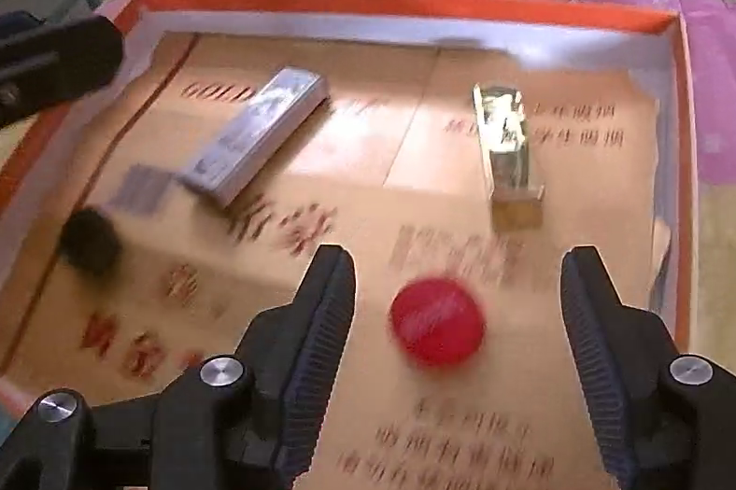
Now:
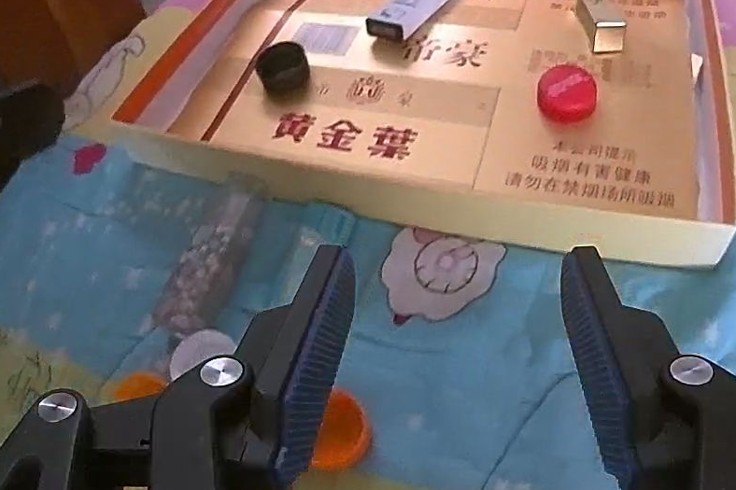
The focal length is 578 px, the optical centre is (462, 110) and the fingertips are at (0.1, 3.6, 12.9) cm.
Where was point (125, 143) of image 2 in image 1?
out of view
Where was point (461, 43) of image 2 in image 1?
[303, 210]
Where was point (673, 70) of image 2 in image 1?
[622, 256]
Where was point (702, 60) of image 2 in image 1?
[670, 235]
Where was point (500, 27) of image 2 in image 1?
[364, 175]
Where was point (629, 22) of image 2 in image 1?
[557, 165]
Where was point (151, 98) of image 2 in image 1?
out of view
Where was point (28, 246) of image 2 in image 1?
out of view
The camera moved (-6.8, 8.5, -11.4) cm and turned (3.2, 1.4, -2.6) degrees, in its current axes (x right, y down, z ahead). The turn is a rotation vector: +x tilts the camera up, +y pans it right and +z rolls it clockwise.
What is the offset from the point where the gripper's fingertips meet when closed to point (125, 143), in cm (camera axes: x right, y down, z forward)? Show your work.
Match in image 1: out of view, so can't triangulate
Depth by eye ≈ 26.7 cm
Right of the camera ≈ -17.7 cm
Down from the camera ≈ 1.7 cm
From the fingertips = (right, down, depth) - fingertips = (-17.7, 1.7, 26.7) - (0.1, 3.6, 12.9) = (-17.8, -1.9, 13.8) cm
Would the fingertips close on that exact spot? no
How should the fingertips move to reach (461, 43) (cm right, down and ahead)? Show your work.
Match in image 1: (303, 210)
Lens distortion: small
Corrected for the turn = (303, 210) rotated by (-3.2, -1.4, 2.6) degrees = (281, 237)
Parallax in y = 237 - 43 = 194 px
Pixels from centre = 237 - 110 = 127 px
Depth = (focal length · move down - pixels from centre · move ahead) / parallax = (578 · 8.5 - 127 · (-11.4)) / 194 = (4913 - (-1447.8)) / 194 = 6360.8 / 194 = 32.8 cm
Right of the camera = (x - centre x) · depth / focal length = (461 - 462) · 32.8 / 578 = -0.1 cm
Down from the camera = (y - centre y) · depth / focal length = (43 - 110) · 32.8 / 578 = -3.8 cm
From the fingertips = (right, down, depth) - fingertips = (-0.1, -3.8, 32.8) - (0.1, 3.6, 12.9) = (-0.2, -7.4, 19.9) cm
Would the fingertips close on that exact spot? no
